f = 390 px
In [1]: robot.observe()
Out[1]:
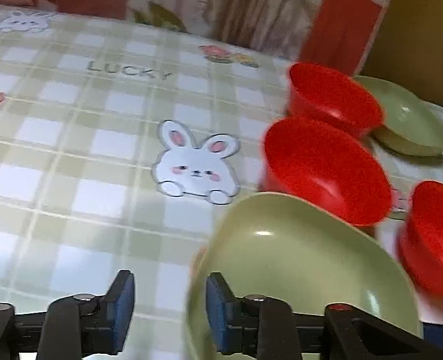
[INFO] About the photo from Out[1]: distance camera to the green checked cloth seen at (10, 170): 24.5 centimetres
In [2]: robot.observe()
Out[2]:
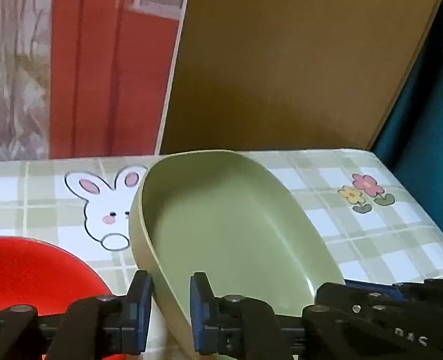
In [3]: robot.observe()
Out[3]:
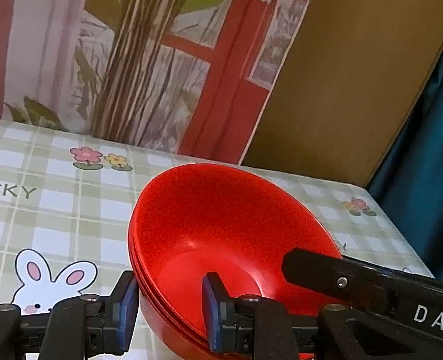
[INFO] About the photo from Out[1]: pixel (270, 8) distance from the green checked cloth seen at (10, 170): 44.8 centimetres
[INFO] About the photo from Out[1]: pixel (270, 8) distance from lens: 54.1 centimetres
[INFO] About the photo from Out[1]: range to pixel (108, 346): 9.3 centimetres
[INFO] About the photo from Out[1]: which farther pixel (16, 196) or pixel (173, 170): Pixel (173, 170)
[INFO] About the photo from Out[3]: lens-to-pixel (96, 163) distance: 45.1 centimetres
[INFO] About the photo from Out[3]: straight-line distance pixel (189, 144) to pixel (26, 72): 25.9 centimetres
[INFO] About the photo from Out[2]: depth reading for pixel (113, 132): 34.6 centimetres
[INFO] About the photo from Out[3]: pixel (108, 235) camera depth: 36.1 centimetres
